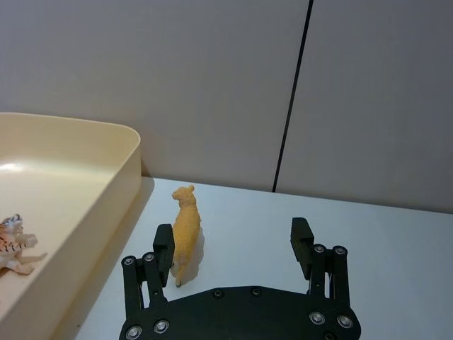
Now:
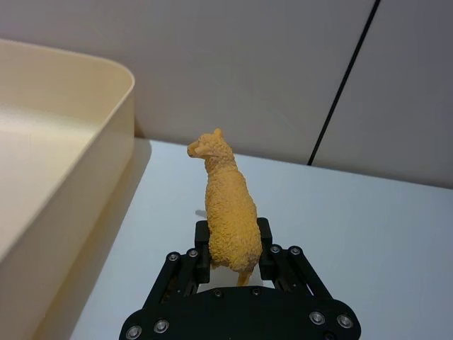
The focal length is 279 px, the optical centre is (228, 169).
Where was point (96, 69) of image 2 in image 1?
[115, 132]
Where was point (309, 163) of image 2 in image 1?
[273, 190]
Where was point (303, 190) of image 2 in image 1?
[265, 209]
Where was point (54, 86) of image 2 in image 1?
[87, 144]
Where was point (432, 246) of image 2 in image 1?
[361, 247]
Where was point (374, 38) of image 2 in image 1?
[300, 101]
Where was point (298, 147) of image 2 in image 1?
[263, 178]
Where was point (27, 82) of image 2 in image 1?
[69, 143]
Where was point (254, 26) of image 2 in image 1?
[218, 98]
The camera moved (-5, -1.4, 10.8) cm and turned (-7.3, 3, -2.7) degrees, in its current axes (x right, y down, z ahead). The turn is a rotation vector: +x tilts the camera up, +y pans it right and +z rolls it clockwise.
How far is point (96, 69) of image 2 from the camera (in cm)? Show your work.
Same point in image 1: (115, 132)
Lens distortion: small
Without the rotation = (115, 132) rotated by (7.3, -3, 2.7) degrees = (97, 88)
Shift in y = 88 − 69 = 19 px
Pixels from centre = 88 − 169 = -81 px
Depth = (focal length × move down − pixels from centre × move ahead) ÷ shift = (279 × (-1.4) − (-81) × 10.8) ÷ 19 = (-390.6 − (-874.8)) ÷ 19 = 484.2 ÷ 19 = 25.5 cm
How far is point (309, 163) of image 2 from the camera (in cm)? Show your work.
Same point in image 1: (273, 190)
Lens distortion: small
Without the rotation = (273, 190) rotated by (7.3, -3, 2.7) degrees = (258, 156)
Shift in x = 258 − 309 = -51 px
Pixels from centre = 258 − 228 = 30 px
Depth = (focal length × move right − pixels from centre × move ahead) ÷ shift = (279 × (-5) − 30 × 10.8) ÷ (-51) = (-1395 − 324) ÷ (-51) = -1719 ÷ (-51) = 33.7 cm
